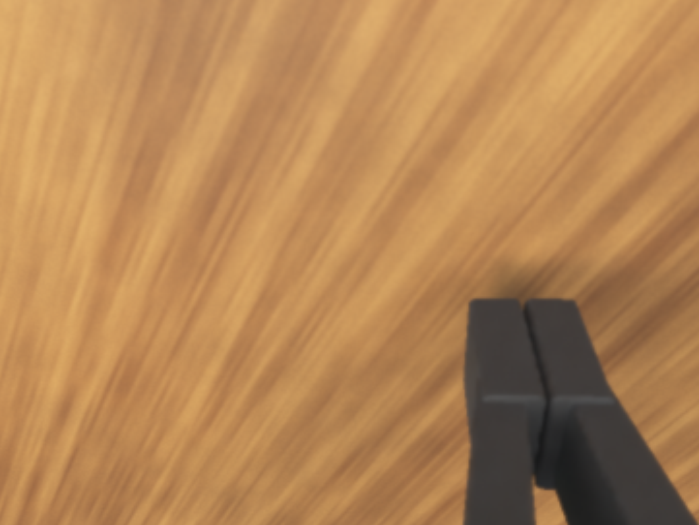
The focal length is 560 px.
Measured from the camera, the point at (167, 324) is 15.3 cm away.
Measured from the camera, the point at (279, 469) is 18.4 cm away.
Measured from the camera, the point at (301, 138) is 11.9 cm away.
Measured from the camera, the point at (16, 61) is 11.6 cm away.
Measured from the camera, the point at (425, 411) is 16.3 cm away.
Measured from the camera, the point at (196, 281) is 14.4 cm away.
